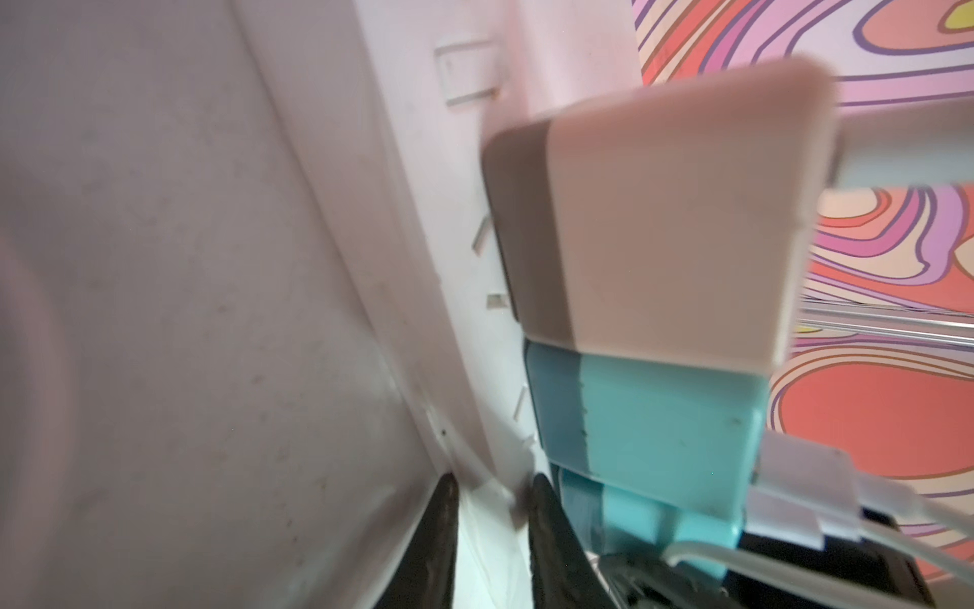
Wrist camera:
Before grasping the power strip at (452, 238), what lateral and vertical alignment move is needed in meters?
left by 0.007 m / up by 0.069 m
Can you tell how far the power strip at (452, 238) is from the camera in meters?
roughly 0.063 m
